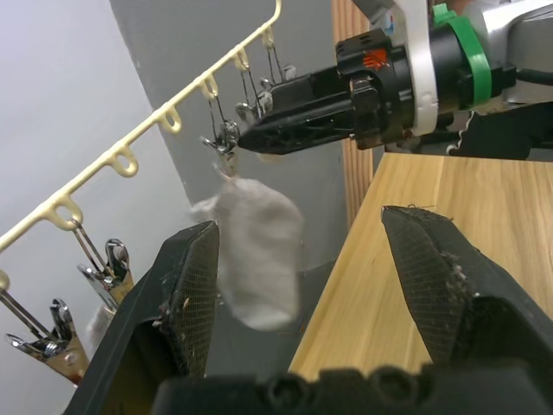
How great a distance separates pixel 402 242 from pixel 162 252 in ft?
0.208

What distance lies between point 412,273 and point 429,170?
20.34 inches

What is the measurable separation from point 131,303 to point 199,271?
0.061ft

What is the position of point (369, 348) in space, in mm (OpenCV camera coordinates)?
(89, 135, 322)

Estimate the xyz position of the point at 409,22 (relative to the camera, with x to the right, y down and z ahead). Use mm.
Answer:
(67, -93, 168)

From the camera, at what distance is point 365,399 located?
0.161 ft

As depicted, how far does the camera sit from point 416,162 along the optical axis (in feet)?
1.887

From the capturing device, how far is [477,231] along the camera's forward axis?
41.9cm

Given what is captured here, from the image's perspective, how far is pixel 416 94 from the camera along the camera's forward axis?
0.576ft

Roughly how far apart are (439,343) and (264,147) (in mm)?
147

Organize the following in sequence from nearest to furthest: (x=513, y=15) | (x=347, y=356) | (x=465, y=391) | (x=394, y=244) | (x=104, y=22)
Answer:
(x=465, y=391)
(x=394, y=244)
(x=513, y=15)
(x=347, y=356)
(x=104, y=22)

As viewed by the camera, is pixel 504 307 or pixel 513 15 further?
pixel 513 15

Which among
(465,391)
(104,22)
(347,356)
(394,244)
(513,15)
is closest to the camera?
(465,391)

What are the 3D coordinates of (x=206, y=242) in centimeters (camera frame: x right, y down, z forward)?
(-1.9, 0.9, 9.1)

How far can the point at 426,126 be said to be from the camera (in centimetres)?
18.6

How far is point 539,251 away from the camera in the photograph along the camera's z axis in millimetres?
379

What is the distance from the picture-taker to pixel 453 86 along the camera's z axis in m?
0.175

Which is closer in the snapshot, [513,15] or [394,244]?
[394,244]

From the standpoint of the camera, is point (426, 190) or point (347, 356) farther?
point (426, 190)

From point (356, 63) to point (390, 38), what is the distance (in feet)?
0.085

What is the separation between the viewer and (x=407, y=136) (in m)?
0.193

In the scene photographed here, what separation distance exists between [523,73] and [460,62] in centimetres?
3.4

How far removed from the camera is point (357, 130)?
186mm
